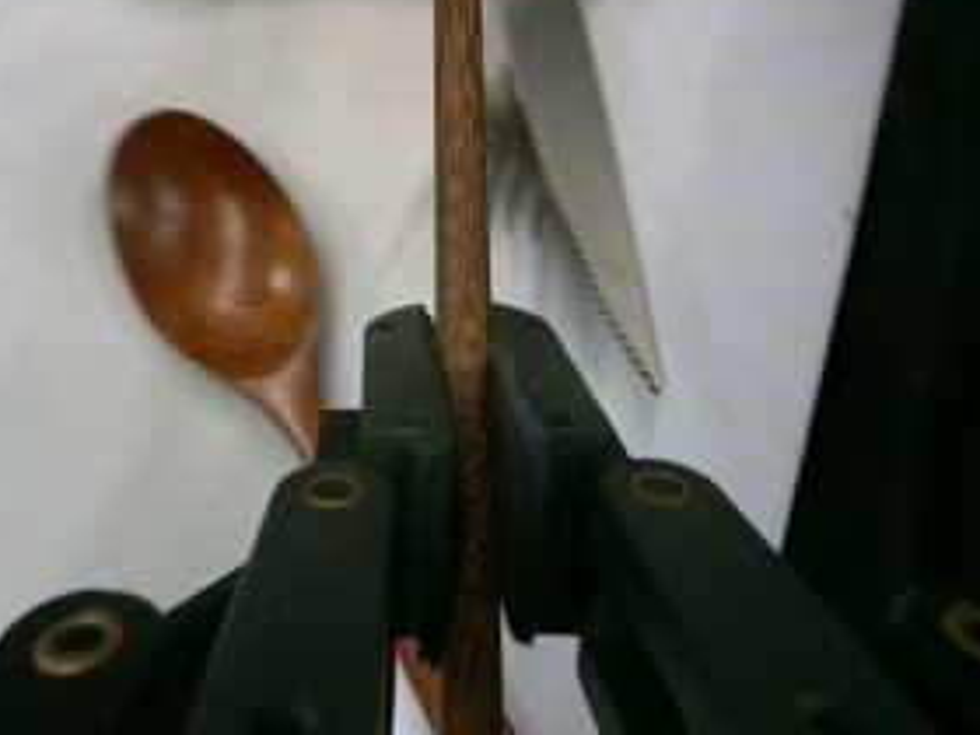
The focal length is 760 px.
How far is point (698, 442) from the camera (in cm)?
17.2
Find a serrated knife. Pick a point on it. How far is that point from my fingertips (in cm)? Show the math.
Where the fingertips would meet: pixel (452, 366), depth ≈ 11.4 cm
Serrated knife: pixel (554, 78), depth ≈ 17.9 cm
Forward = object depth - fingertip depth = 17.9 - 11.4 = 6.5 cm
Right of the fingertips ≈ 3.0 cm
Down from the fingertips ≈ -6.3 cm
Distance = √(forward² + right² + down²) = √(6.5² + 3.0² + (-6.3)²) = 9.5 cm
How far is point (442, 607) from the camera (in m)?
0.079
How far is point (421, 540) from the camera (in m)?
0.078
